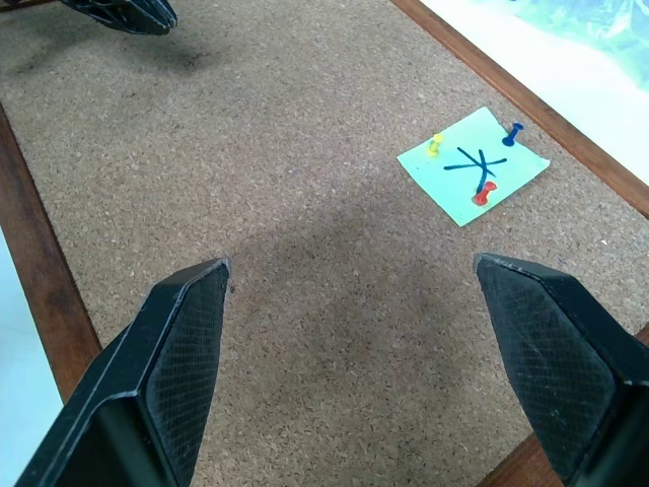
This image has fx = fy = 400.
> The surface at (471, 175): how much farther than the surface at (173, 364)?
About 148 mm.
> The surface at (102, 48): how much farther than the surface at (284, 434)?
About 96 mm.
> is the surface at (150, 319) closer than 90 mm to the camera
Yes
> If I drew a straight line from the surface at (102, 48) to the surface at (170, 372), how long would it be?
Roughly 252 mm.
